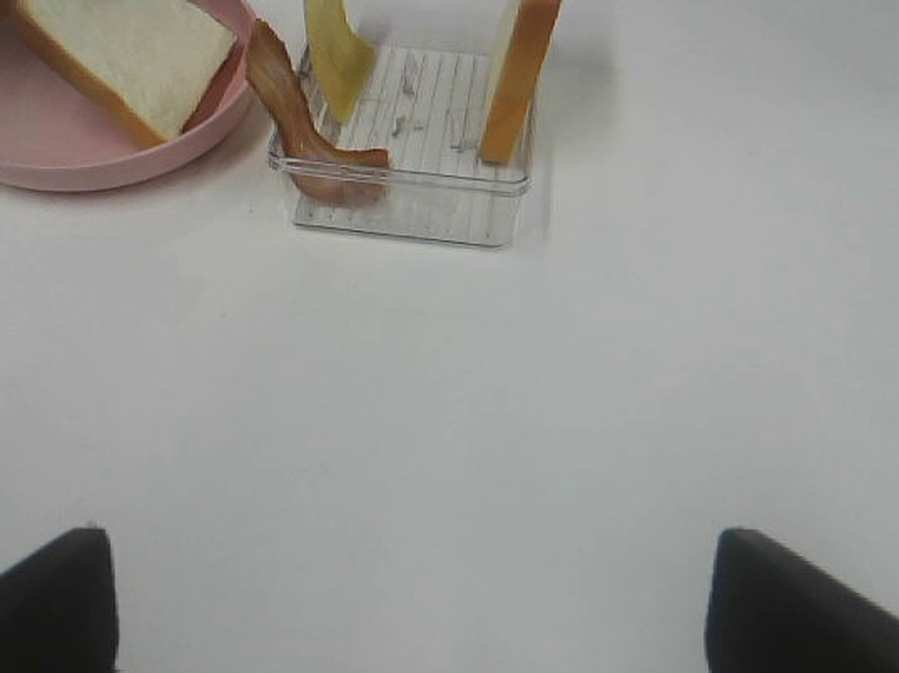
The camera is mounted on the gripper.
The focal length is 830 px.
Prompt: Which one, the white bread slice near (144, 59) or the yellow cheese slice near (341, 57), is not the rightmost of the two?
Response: The white bread slice.

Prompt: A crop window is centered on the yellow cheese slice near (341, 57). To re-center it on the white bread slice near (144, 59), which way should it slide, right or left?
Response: Left.

